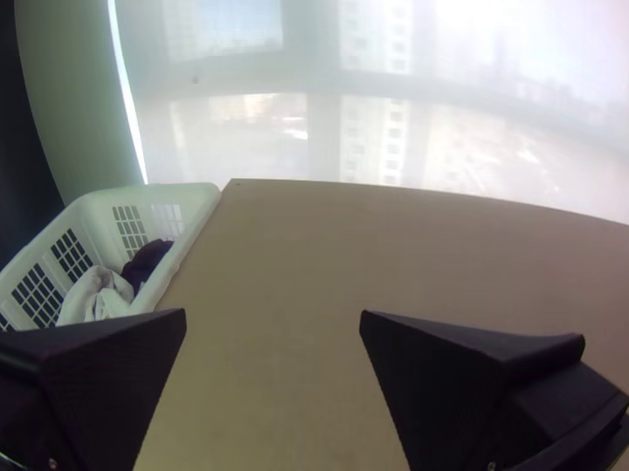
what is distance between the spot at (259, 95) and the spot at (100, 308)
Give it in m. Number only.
0.596
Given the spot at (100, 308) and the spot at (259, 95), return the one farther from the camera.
spot at (259, 95)
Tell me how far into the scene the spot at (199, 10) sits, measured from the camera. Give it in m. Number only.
0.549
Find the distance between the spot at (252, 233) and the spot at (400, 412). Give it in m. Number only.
0.386
